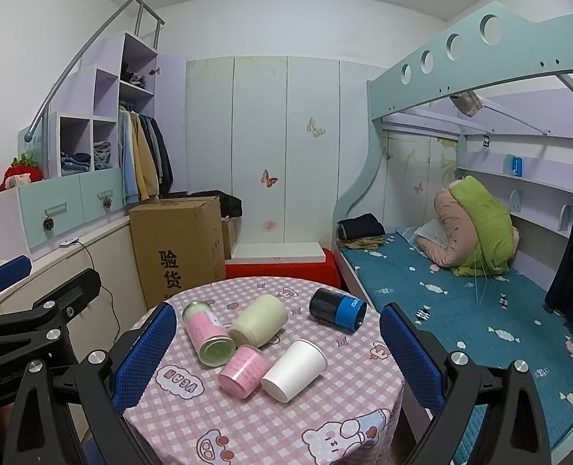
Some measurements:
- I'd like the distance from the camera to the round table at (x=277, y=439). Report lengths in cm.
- about 25.6 centimetres
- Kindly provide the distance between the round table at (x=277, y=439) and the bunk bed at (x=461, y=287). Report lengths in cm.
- about 131.4 centimetres
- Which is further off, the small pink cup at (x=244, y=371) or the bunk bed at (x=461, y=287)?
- the bunk bed
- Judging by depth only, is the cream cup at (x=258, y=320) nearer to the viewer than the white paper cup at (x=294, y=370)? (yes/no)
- no
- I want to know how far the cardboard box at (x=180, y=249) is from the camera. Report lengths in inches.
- about 47.9 inches
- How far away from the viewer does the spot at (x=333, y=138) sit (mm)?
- about 1793 millimetres
